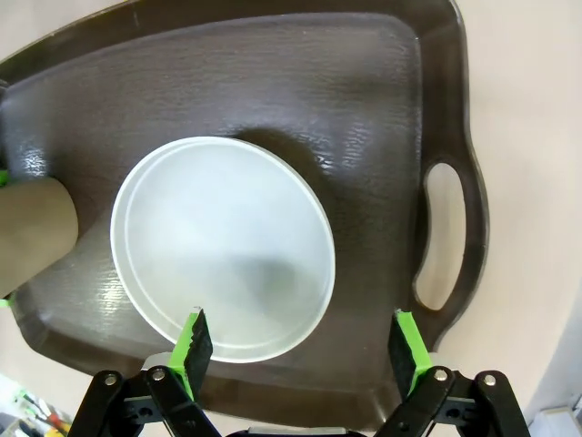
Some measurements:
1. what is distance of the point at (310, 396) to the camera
about 0.227 m
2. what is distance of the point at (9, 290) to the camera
about 0.158 m
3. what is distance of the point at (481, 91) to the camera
about 0.154 m
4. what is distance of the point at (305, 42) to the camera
about 0.161 m
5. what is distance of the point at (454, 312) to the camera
about 0.164 m
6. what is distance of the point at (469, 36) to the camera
about 0.146 m
